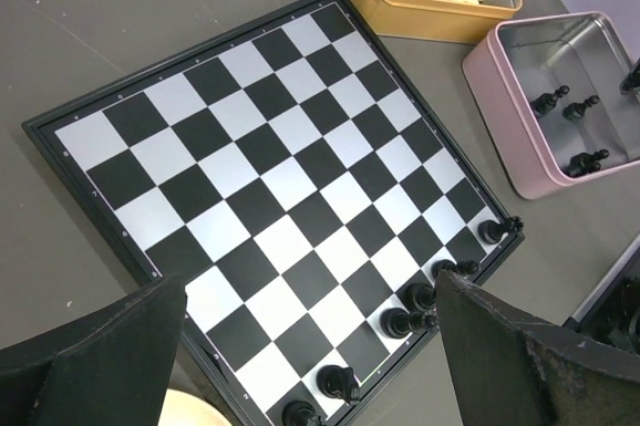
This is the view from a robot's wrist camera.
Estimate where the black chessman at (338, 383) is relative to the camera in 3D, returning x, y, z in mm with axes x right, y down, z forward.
(23, 111, 310)
